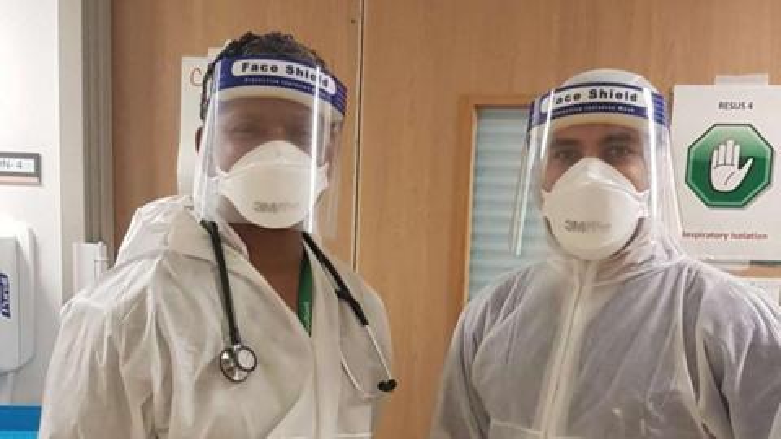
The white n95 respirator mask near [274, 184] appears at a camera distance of 1.2 meters.
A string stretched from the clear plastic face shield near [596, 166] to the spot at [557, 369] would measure 0.3 meters.
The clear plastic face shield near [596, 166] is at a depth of 1.3 meters.
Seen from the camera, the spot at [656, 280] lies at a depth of 1.3 meters.
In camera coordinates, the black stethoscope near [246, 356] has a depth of 1.2 meters.
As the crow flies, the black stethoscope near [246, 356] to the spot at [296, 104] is 0.3 meters.
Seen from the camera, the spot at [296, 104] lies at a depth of 1.3 meters.
